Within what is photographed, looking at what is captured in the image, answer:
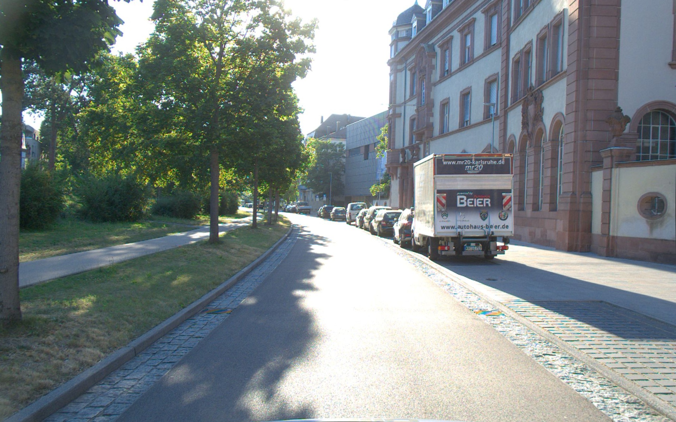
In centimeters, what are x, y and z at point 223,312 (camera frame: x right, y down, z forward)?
(-189, 157, 897)

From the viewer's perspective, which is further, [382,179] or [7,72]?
[382,179]

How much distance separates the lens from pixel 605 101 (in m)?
20.8

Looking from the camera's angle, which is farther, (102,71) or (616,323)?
(616,323)

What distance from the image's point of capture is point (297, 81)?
17.1 metres

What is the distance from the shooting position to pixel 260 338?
713cm

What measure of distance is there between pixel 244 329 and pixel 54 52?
3907 mm

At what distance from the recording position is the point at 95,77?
19.5ft

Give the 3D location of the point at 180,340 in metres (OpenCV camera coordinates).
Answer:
(-1.96, 1.53, 6.85)

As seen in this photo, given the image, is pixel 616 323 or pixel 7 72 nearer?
pixel 7 72

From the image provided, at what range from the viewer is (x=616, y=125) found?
752 inches

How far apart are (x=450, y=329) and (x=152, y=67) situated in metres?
11.6

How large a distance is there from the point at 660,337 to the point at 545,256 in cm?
1188

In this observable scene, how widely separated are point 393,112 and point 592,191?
3499 cm

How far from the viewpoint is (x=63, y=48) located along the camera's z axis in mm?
5238

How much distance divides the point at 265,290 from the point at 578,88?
50.7ft

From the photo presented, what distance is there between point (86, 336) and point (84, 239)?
1357 centimetres

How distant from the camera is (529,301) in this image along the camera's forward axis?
990 cm

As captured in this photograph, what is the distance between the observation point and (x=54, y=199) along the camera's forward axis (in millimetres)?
19363

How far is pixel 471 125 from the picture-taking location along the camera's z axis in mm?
37376

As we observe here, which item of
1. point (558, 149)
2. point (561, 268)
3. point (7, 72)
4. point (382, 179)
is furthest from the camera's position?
point (382, 179)

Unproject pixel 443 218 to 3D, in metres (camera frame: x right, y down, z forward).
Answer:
(2.87, 0.29, 16.34)

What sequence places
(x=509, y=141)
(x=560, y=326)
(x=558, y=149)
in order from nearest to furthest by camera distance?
(x=560, y=326), (x=558, y=149), (x=509, y=141)
